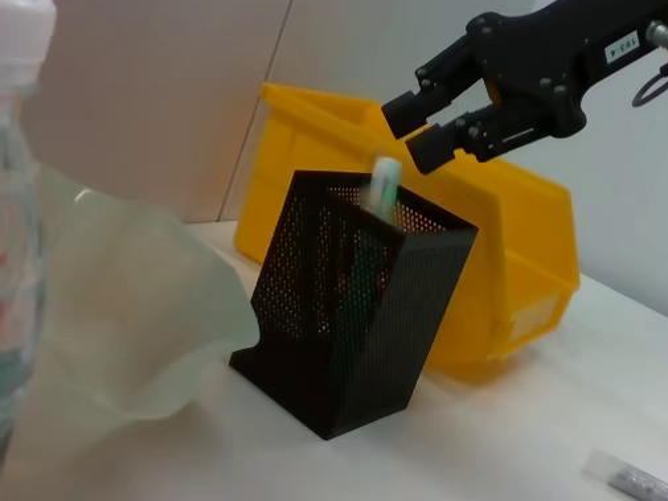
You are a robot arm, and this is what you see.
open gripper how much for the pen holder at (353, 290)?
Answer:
9.6 centimetres
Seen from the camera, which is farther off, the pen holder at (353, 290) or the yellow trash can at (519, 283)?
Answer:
the yellow trash can
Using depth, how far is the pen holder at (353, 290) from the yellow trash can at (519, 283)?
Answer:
23.4 centimetres
